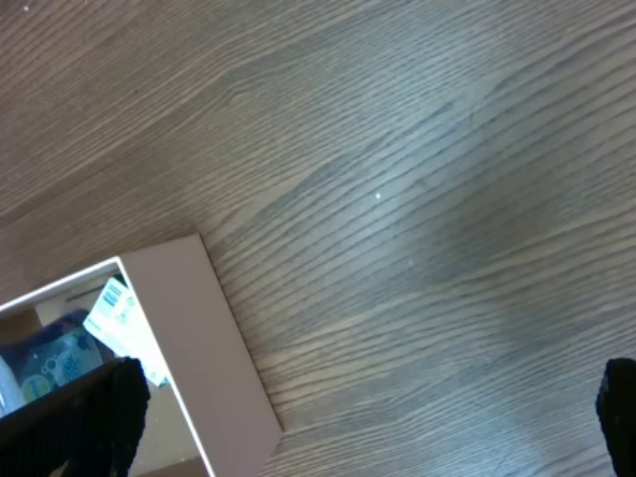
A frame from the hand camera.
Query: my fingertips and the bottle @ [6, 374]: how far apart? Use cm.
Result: 35.4
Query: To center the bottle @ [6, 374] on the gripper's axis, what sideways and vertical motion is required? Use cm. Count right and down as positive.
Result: [-25.3, 17.1]
